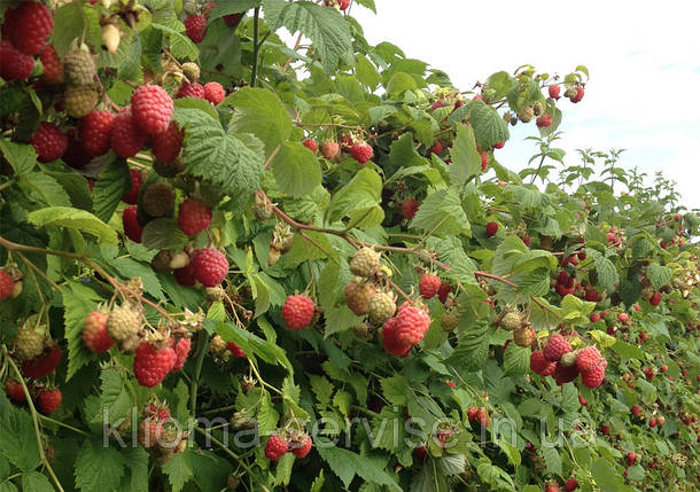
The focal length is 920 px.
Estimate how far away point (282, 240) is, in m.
0.61
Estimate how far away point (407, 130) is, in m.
0.97
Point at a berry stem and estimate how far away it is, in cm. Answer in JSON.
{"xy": [197, 372], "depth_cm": 68.3}
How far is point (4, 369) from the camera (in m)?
0.52
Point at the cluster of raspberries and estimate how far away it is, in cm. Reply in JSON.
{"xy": [569, 362], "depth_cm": 71.6}
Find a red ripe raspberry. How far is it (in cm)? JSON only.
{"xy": [152, 108], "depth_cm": 41.7}
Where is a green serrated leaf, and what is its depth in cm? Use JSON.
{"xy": [218, 154], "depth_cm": 43.1}
